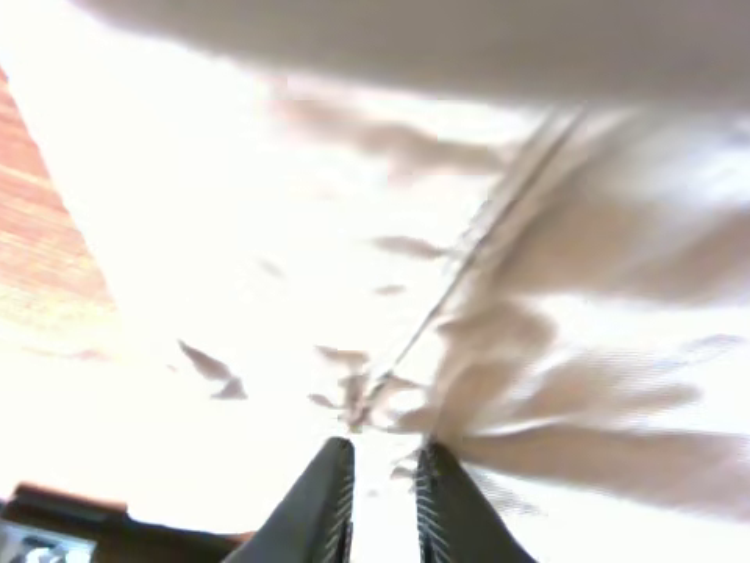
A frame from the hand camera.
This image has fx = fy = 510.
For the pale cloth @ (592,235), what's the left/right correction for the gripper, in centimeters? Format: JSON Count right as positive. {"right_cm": 3.2}
